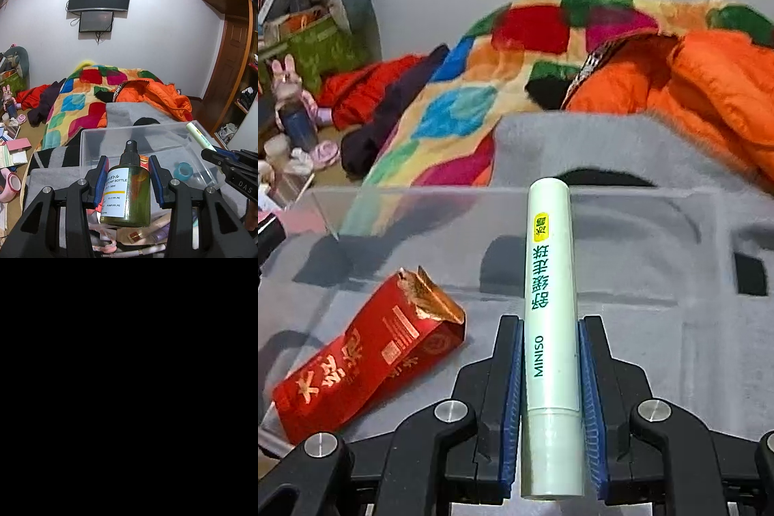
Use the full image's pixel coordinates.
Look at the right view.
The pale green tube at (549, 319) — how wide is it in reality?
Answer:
1.4 cm
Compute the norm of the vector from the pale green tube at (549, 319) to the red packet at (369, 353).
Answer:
15.2 cm
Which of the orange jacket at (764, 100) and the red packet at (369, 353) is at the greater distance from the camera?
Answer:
the orange jacket
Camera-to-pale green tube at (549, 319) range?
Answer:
10.9 cm
